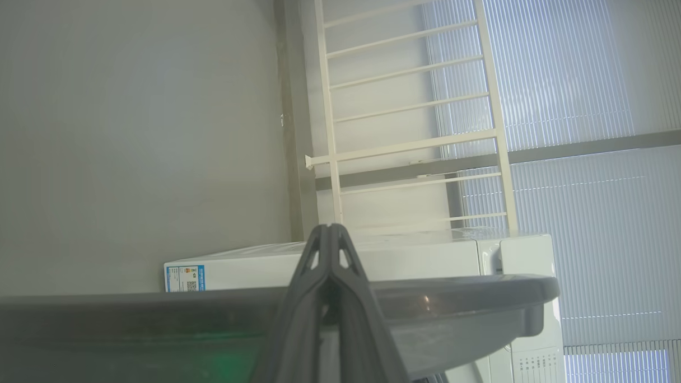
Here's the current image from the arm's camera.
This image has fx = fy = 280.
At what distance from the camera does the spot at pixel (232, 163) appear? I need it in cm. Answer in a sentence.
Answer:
The depth of the spot at pixel (232, 163) is 85.7 cm.
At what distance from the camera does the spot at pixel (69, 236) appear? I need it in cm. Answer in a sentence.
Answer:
The depth of the spot at pixel (69, 236) is 44.0 cm.
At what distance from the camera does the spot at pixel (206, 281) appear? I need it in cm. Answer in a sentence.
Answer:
The depth of the spot at pixel (206, 281) is 57.7 cm.
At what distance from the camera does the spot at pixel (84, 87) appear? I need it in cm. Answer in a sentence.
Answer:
The depth of the spot at pixel (84, 87) is 48.5 cm.
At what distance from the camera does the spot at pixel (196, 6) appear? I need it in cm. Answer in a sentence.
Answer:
The depth of the spot at pixel (196, 6) is 78.9 cm.
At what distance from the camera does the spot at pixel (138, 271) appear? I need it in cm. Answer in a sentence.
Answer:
The depth of the spot at pixel (138, 271) is 55.4 cm.
